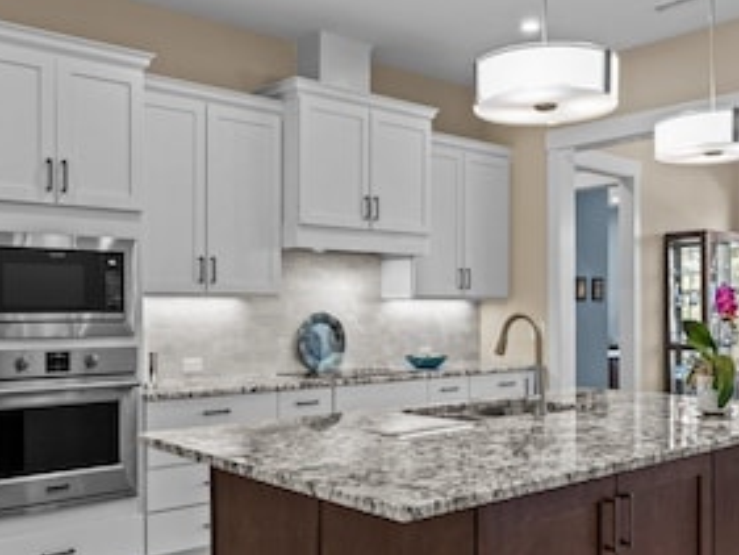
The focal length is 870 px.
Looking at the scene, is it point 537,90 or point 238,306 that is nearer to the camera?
point 537,90

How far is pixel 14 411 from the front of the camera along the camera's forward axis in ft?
11.9

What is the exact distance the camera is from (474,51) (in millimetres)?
5597

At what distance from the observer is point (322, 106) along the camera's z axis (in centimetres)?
501

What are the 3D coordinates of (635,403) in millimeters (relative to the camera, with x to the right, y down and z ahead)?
(1031, 491, 3337)

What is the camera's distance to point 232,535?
269 centimetres

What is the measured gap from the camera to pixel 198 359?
15.9 feet

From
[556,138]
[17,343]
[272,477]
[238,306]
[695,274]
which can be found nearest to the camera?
[272,477]

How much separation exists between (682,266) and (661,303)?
371mm

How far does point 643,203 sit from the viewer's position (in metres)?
7.43

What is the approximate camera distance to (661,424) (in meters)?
2.74

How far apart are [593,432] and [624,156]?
16.8 feet

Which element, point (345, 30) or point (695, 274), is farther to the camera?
point (695, 274)

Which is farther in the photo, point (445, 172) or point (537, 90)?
point (445, 172)

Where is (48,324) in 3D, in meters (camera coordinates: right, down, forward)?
(-1.38, 0.21, 3.76)

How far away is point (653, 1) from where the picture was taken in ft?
15.4

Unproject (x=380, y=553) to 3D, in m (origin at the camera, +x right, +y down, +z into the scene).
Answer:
(0.03, 0.69, 2.14)

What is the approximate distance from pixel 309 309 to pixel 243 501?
9.13 ft

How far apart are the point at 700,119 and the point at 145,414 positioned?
269 centimetres

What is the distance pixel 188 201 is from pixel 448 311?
2.30 metres

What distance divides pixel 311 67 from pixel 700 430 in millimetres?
3400

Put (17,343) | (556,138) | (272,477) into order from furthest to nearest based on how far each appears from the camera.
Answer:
(556,138) > (17,343) > (272,477)

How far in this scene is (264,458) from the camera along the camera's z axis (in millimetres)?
2122
